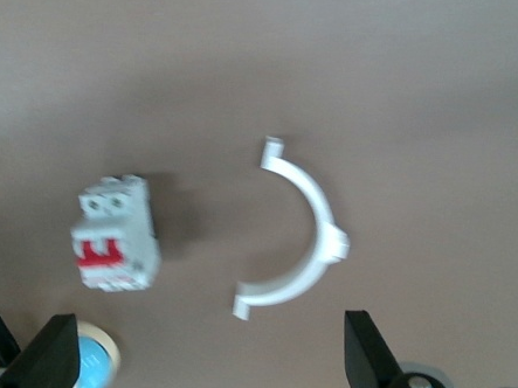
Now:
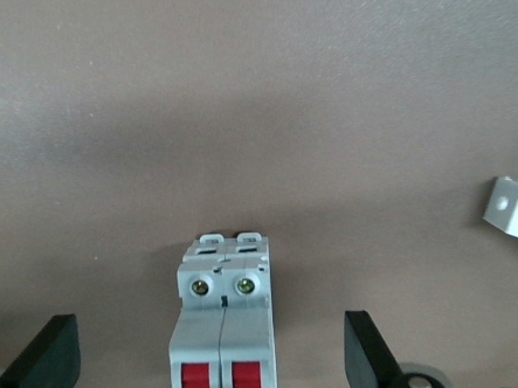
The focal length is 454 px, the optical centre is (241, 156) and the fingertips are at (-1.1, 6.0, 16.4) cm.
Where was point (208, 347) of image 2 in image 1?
[91, 230]
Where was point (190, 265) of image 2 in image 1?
[89, 193]
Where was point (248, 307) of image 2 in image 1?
[119, 214]
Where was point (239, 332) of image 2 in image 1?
[110, 224]
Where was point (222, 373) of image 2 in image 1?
[102, 245]
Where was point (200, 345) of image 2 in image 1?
[87, 229]
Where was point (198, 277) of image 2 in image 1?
[92, 199]
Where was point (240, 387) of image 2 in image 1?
[111, 250]
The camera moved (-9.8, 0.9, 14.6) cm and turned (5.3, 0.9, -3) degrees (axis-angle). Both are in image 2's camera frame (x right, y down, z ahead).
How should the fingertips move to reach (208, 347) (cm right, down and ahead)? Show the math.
Match in image 1: (91, 230)
Lens distortion: small
Without the rotation = (91, 230) rotated by (-5.3, -0.9, 3) degrees = (75, 266)
Parallax in x = 75 - 208 = -133 px
Pixels from centre = 75 - 241 = -166 px
Depth = (focal length * move right - pixels from centre * move ahead) / parallax = (454 * (-9.8) - (-166) * 14.6) / (-133) = (-4449.2 - (-2423.6)) / (-133) = -2025.6 / (-133) = 15.2 cm
Right of the camera = (x - centre x) * depth / focal length = (208 - 241) * 15.2 / 454 = -1.1 cm
Down from the camera = (y - centre y) * depth / focal length = (347 - 156) * 15.2 / 454 = 6.4 cm
From the fingertips = (right, down, depth) - fingertips = (-1.1, 6.4, 15.2) - (-1.1, 6.0, 16.4) = (0.0, 0.4, -1.2) cm
Between the fingers? yes
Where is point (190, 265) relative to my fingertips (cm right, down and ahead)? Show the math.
Match in image 1: (89, 193)
Lens distortion: small
Without the rotation = (89, 193) rotated by (-5.3, -0.9, 3) degrees = (76, 228)
Parallax in x = 76 - 190 = -114 px
Pixels from centre = 76 - 241 = -165 px
Depth = (focal length * move right - pixels from centre * move ahead) / parallax = (454 * (-9.8) - (-165) * 14.6) / (-114) = (-4449.2 - (-2409)) / (-114) = -2040.2 / (-114) = 17.9 cm
Right of the camera = (x - centre x) * depth / focal length = (190 - 241) * 17.9 / 454 = -2.0 cm
Down from the camera = (y - centre y) * depth / focal length = (265 - 156) * 17.9 / 454 = 4.3 cm
From the fingertips = (right, down, depth) - fingertips = (-2.0, 4.3, 17.9) - (-1.1, 6.0, 16.4) = (-0.9, -1.7, 1.5) cm
Between the fingers? no
